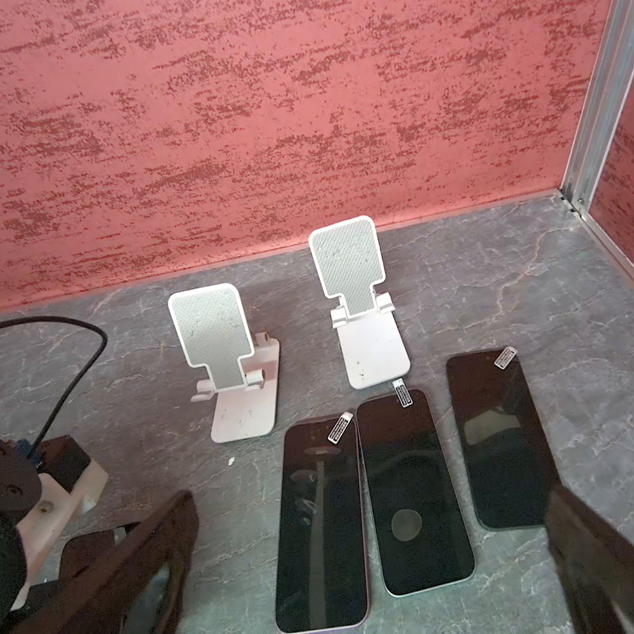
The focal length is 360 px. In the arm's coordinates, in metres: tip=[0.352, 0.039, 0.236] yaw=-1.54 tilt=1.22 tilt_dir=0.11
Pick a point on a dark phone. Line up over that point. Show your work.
Dark phone: at (426, 553)
Going straight down, the gripper lands at: (426, 610)
Offset right in the picture ≈ 0.004 m
Offset up in the picture ≈ 0.032 m
Picture right, in the arm's axes = (cos(yaw), sin(yaw)) = (cos(-1.54), sin(-1.54)) = (0.031, -1.000)
Picture up, in the arm's axes = (-sin(yaw), cos(yaw)) = (1.000, 0.031)
Move = offset right * picture right + offset up * picture up = 0.004 * (0.031, -1.000) + 0.032 * (1.000, 0.031) = (0.032, -0.003) m
New position = tip + move = (0.352, 0.039) + (0.032, -0.003) = (0.384, 0.036) m
Distance to move = sqrt(0.032^2 + (-0.003)^2) = 0.032 m
Lined up already (within 0.02 m)? 0.032 >= 0.02, so no
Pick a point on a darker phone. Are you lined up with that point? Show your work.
Darker phone: at (320, 542)
Going straight down, the gripper lands at: (426, 610)
Offset right in the picture ≈ -0.079 m
Offset up in the picture ≈ 0.039 m
Picture right, in the arm's axes = (cos(yaw), sin(yaw)) = (cos(-1.54), sin(-1.54)) = (0.031, -1.000)
Picture up, in the arm's axes = (-sin(yaw), cos(yaw)) = (1.000, 0.031)
Move = offset right * picture right + offset up * picture up = -0.079 * (0.031, -1.000) + 0.039 * (1.000, 0.031) = (0.037, 0.080) m
New position = tip + move = (0.352, 0.039) + (0.037, 0.080) = (0.389, 0.119) m
Distance to move = sqrt(0.037^2 + 0.080^2) = 0.088 m
Lined up (within 0.02 m)? 0.088 >= 0.02, so no
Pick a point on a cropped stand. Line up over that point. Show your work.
Cropped stand: at (240, 357)
Going straight down, the gripper lands at: (426, 610)
Offset right in the picture ≈ -0.154 m
Offset up in the picture ≈ 0.173 m
Picture right, in the arm's axes = (cos(yaw), sin(yaw)) = (cos(-1.54), sin(-1.54)) = (0.031, -1.000)
Picture up, in the arm's axes = (-sin(yaw), cos(yaw)) = (1.000, 0.031)
Move = offset right * picture right + offset up * picture up = -0.154 * (0.031, -1.000) + 0.173 * (1.000, 0.031) = (0.168, 0.159) m
New position = tip + move = (0.352, 0.039) + (0.168, 0.159) = (0.520, 0.198) m
Distance to move = sqrt(0.168^2 + 0.159^2) = 0.231 m
Lined up already (within 0.02 m)? 0.231 >= 0.02, so no
